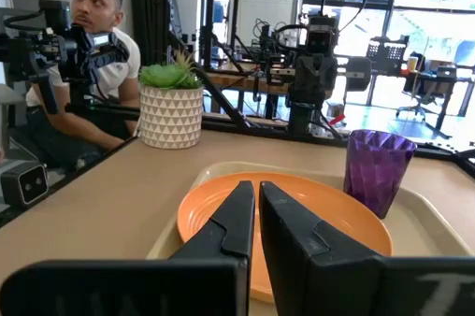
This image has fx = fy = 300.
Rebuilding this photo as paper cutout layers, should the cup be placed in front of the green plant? yes
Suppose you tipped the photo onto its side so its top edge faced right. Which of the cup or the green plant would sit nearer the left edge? the cup
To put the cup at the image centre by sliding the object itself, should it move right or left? left
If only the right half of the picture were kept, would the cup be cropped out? no
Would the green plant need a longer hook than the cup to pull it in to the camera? yes
